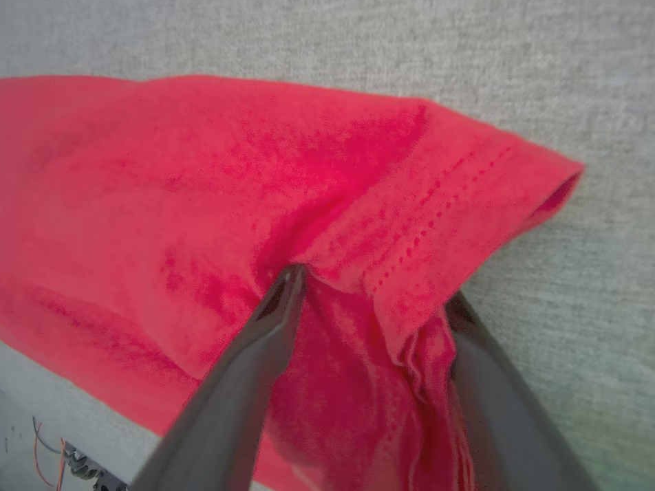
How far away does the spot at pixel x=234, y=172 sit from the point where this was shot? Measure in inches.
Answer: roughly 4.6 inches
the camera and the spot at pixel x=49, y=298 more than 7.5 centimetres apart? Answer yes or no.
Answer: yes
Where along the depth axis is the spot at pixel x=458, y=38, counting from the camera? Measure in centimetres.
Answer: roughly 8.2 centimetres
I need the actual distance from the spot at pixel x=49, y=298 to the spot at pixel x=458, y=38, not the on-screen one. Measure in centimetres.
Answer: roughly 22.5 centimetres
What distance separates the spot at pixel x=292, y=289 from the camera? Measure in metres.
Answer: roughly 0.093 metres
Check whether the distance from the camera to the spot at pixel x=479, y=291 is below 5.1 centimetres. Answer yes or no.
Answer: no
